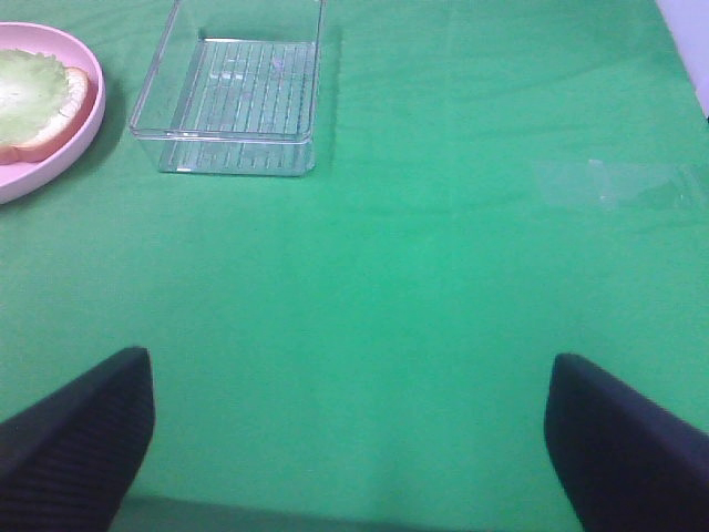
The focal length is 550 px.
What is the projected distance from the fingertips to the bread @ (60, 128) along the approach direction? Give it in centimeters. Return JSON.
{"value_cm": 33.4}
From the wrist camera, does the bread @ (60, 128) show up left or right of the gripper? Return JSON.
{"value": "left"}
